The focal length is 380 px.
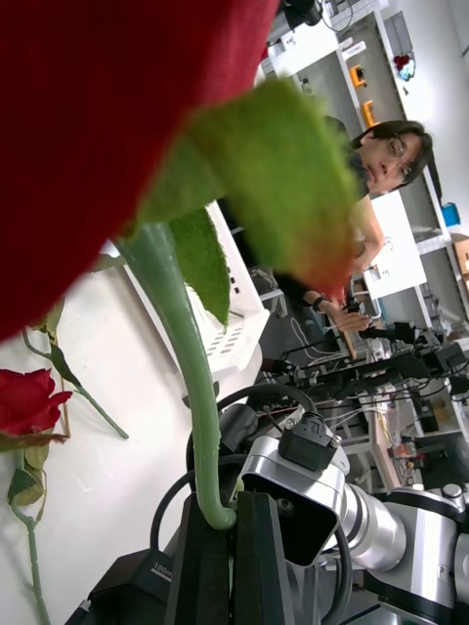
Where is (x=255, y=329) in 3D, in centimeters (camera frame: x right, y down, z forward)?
(4.7, 3.4, 78.6)

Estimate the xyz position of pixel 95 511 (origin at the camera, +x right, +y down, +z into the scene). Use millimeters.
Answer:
(-158, 230, 439)

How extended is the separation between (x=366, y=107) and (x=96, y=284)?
4800mm

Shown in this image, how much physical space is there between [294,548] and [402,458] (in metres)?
3.18

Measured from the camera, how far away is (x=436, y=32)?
13.244 feet

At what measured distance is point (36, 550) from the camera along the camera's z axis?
1.187 ft

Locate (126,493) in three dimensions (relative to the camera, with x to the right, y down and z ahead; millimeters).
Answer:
(-136, 232, 488)

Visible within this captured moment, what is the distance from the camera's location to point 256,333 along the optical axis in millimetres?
761

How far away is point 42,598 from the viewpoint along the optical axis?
359 millimetres

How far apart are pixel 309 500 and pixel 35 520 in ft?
1.13

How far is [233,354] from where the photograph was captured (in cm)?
69.5

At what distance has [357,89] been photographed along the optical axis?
433.7 centimetres

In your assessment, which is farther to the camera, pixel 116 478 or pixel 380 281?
pixel 380 281

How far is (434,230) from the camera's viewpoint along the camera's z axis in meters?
5.04

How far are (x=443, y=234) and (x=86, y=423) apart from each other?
215.07 inches

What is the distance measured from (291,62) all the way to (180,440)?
8.226 feet

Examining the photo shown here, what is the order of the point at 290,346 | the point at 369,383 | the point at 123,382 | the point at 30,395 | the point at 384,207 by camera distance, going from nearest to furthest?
the point at 30,395 → the point at 123,382 → the point at 369,383 → the point at 384,207 → the point at 290,346

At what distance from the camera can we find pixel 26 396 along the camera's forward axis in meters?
0.34

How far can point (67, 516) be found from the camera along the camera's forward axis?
16.03 inches

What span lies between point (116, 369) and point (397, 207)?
9.404 ft

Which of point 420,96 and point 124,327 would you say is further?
point 420,96

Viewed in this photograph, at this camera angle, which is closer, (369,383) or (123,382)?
(123,382)

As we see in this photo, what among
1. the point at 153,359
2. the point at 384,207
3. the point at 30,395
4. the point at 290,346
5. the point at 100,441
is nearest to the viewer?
the point at 30,395
